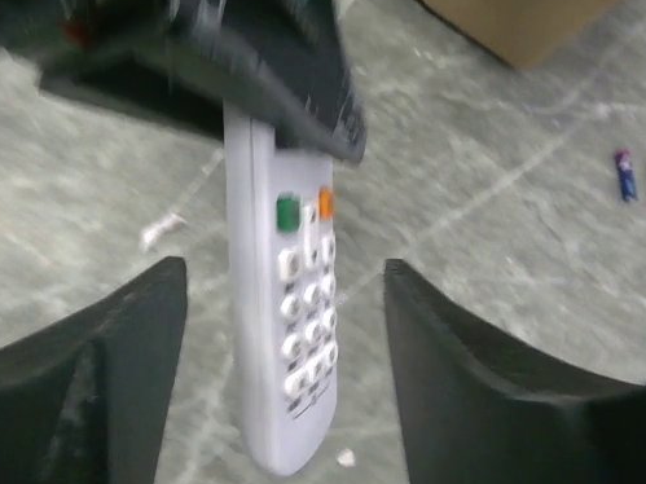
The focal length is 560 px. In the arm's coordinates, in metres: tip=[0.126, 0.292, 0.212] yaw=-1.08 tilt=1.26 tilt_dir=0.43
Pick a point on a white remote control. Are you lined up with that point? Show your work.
White remote control: at (280, 206)
Spot straight below the gripper: (282, 268)
Error right in the image ~ -0.002 m
Error up in the image ~ 0.015 m
Image right, in the arm's axes = (cos(yaw), sin(yaw)) = (cos(-1.08), sin(-1.08)) = (0.471, -0.882)
Image up, in the arm's axes = (-sin(yaw), cos(yaw)) = (0.882, 0.471)
Move = error right * image right + error up * image up = -0.002 * (0.471, -0.882) + 0.015 * (0.882, 0.471) = (0.012, 0.009) m
Target = tip + move = (0.126, 0.292) + (0.012, 0.009) = (0.138, 0.301) m
Length of the move = sqrt(0.012**2 + 0.009**2) = 0.015 m
Lined up (within 0.02 m)? 0.015 < 0.02, so yes
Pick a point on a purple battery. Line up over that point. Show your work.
Purple battery: at (627, 181)
Spot straight below the gripper: (282, 268)
Error right in the image ~ 0.319 m
Error up in the image ~ 0.148 m
Image right, in the arm's axes = (cos(yaw), sin(yaw)) = (cos(-1.08), sin(-1.08)) = (0.471, -0.882)
Image up, in the arm's axes = (-sin(yaw), cos(yaw)) = (0.882, 0.471)
Move = error right * image right + error up * image up = 0.319 * (0.471, -0.882) + 0.148 * (0.882, 0.471) = (0.281, -0.212) m
Target = tip + move = (0.126, 0.292) + (0.281, -0.212) = (0.407, 0.080) m
Length of the move = sqrt(0.281**2 + (-0.212)**2) = 0.352 m
Lined up already (within 0.02 m)? 0.352 >= 0.02, so no
